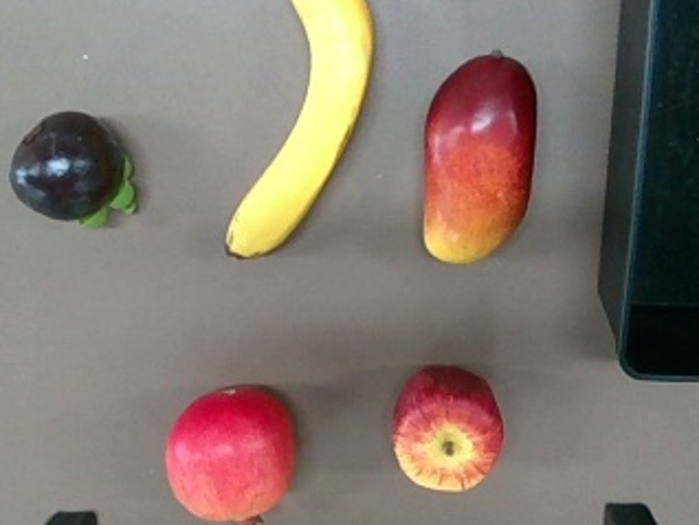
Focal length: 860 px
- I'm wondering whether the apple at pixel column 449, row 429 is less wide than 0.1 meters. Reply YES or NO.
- YES
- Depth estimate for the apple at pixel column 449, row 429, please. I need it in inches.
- 19.1 inches
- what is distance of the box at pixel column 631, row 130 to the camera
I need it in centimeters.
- 44.0 centimeters
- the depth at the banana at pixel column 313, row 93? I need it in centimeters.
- 48.4 centimeters
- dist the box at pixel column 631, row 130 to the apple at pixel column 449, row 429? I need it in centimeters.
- 19.6 centimeters
